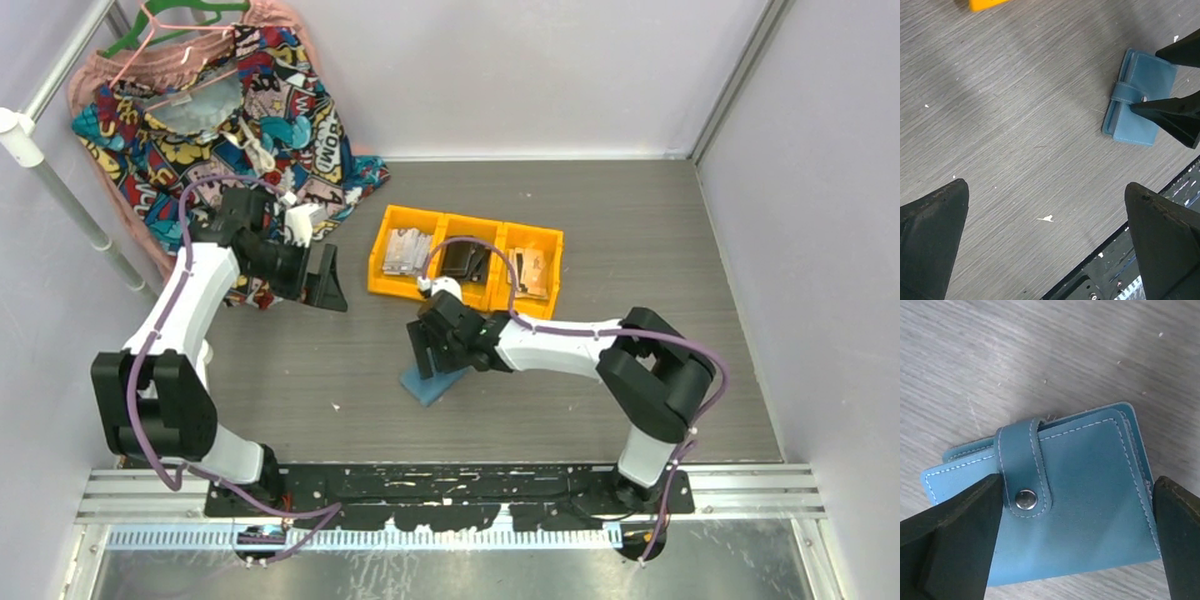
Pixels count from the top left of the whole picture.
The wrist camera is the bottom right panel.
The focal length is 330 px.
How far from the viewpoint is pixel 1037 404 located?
15.9 centimetres

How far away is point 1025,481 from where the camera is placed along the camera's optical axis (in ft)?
0.47

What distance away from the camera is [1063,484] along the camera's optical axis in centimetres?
14.2

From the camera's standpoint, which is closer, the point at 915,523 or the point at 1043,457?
the point at 915,523

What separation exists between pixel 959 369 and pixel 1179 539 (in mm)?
127

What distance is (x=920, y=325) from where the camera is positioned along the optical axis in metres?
0.16

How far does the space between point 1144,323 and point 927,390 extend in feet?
0.37

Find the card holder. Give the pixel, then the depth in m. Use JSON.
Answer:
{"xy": [1069, 492], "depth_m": 0.143}

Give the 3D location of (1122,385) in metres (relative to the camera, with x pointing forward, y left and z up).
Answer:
(0.145, -0.033, 0.030)

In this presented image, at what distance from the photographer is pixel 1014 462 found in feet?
0.47

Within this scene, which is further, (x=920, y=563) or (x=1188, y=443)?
(x=1188, y=443)

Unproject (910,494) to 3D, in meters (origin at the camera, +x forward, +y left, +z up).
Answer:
(0.198, 0.080, -0.026)

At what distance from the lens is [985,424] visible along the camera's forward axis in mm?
171

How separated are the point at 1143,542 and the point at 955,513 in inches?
3.26

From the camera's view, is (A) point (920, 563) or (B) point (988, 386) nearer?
(A) point (920, 563)

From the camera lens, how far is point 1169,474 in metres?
0.15

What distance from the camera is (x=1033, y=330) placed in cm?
14.9
